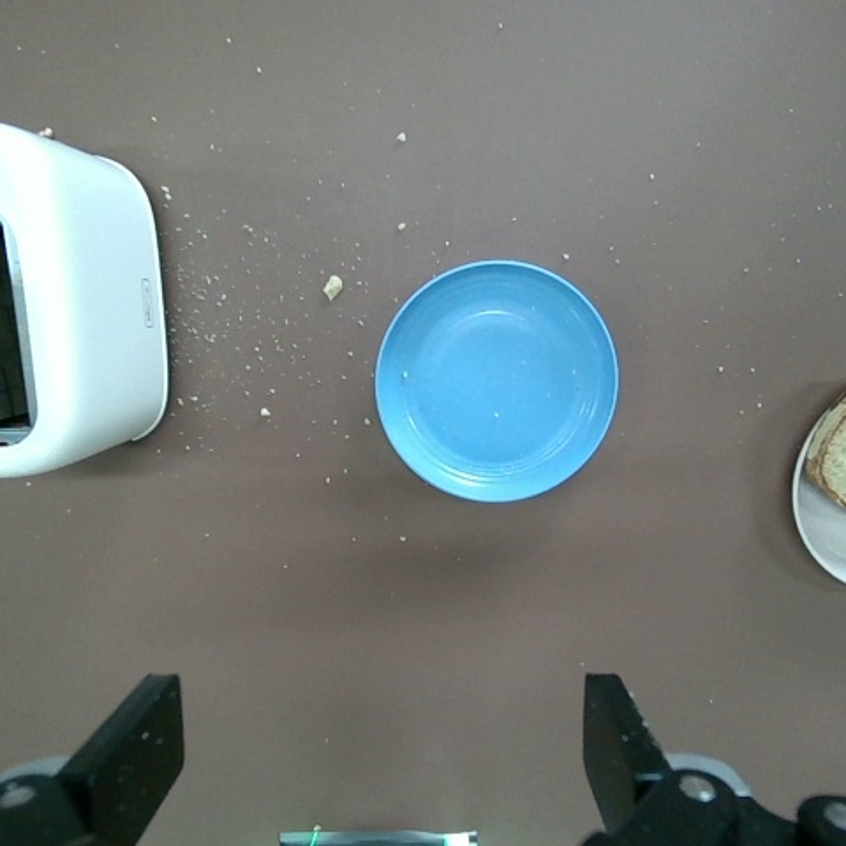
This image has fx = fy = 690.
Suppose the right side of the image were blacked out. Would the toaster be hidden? No
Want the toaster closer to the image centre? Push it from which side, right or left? Left
